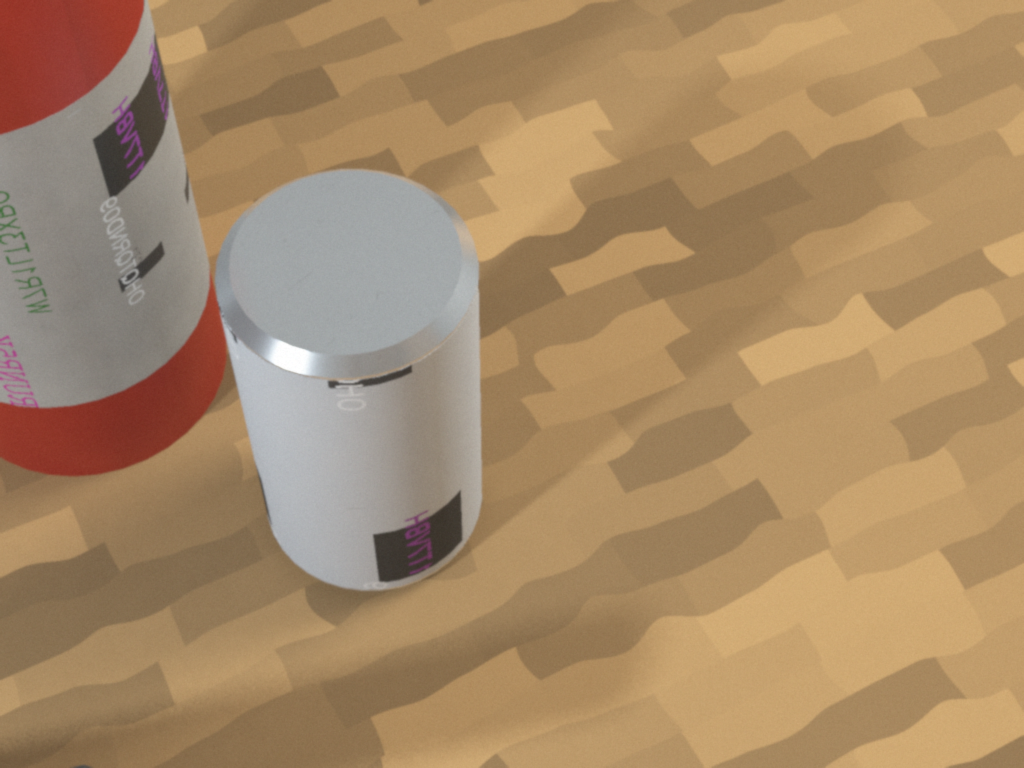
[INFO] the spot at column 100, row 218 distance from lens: 44 centimetres
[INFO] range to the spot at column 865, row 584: 51 centimetres
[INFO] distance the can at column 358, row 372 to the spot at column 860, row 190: 25 centimetres
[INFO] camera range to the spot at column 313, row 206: 43 centimetres
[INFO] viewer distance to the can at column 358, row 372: 40 centimetres
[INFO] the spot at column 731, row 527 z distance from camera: 52 centimetres
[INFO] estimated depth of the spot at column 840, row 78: 62 centimetres
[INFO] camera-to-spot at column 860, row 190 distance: 59 centimetres
